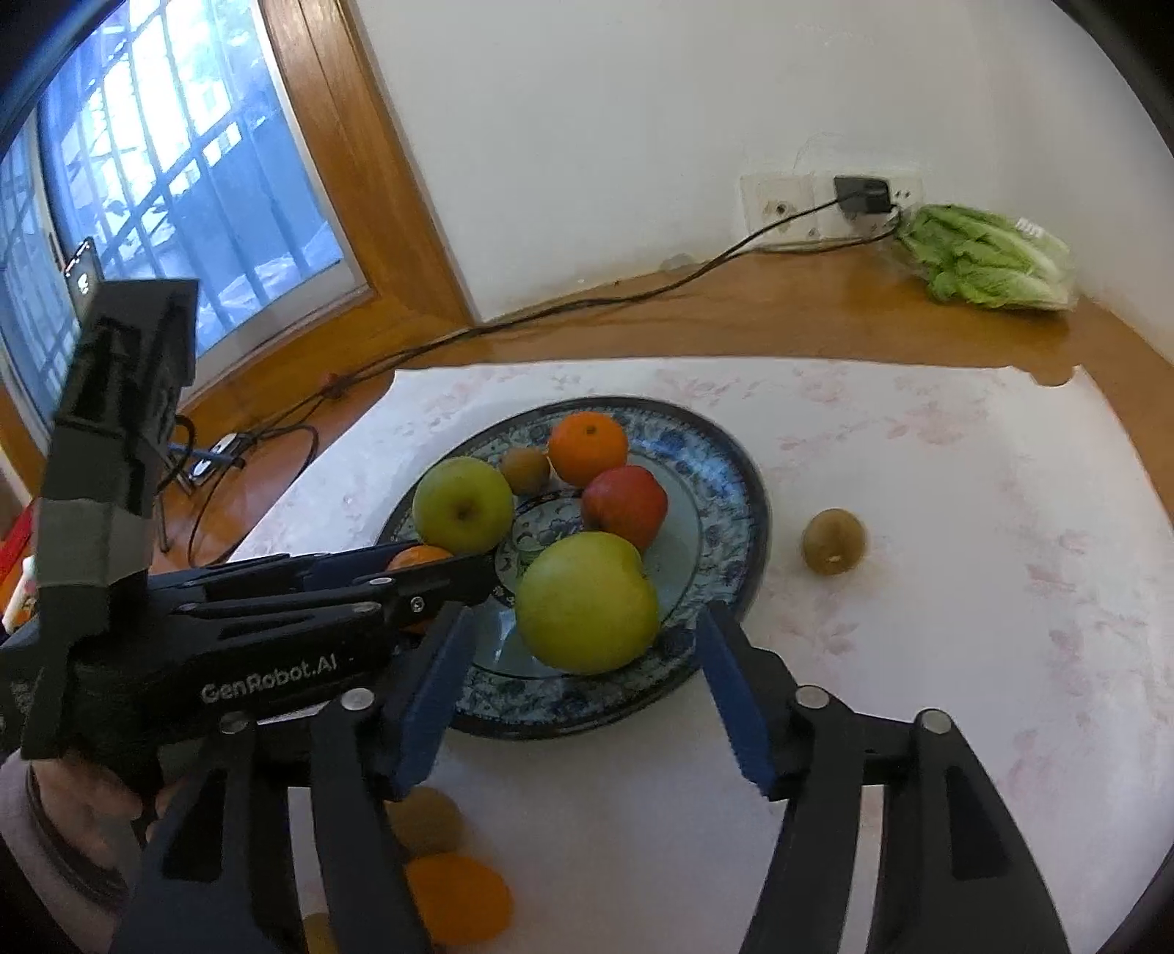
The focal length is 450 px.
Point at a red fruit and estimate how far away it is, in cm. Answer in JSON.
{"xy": [625, 501], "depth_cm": 16.3}
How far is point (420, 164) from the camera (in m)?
0.354
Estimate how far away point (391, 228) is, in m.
0.387
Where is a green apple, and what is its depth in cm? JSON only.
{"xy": [585, 601], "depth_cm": 12.3}
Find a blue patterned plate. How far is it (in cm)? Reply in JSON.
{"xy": [706, 555], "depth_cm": 16.5}
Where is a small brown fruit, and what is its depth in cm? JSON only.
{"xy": [833, 538], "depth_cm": 14.0}
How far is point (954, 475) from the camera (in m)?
0.158
